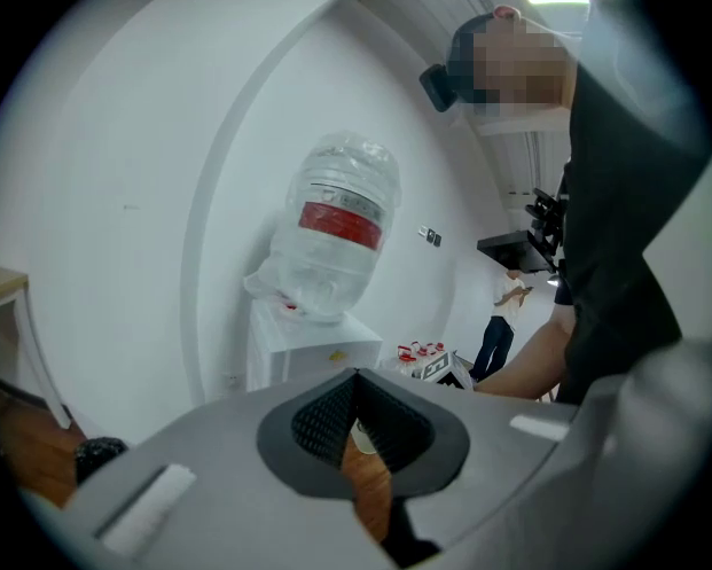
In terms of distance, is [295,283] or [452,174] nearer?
[295,283]

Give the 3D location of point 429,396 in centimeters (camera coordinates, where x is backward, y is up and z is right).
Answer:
(-7.2, -5.4, 3.6)

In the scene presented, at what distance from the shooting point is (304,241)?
1.116ft

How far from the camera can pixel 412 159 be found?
94.7 centimetres

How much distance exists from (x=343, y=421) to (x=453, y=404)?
0.204ft

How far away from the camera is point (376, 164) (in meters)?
0.37

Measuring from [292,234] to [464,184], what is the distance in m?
1.75

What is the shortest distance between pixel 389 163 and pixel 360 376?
47.7 centimetres

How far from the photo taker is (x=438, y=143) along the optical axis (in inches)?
41.59

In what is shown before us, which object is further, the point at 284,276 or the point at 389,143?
the point at 389,143

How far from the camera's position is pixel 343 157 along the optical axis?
342 mm

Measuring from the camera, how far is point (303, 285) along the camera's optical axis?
356 millimetres

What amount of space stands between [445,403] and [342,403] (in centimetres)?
5.4

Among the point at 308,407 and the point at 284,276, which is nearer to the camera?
the point at 308,407

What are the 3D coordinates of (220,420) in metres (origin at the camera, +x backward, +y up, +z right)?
(-0.045, -0.051, -0.051)

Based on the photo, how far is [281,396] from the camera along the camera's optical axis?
0.07 meters

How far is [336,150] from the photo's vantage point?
342mm
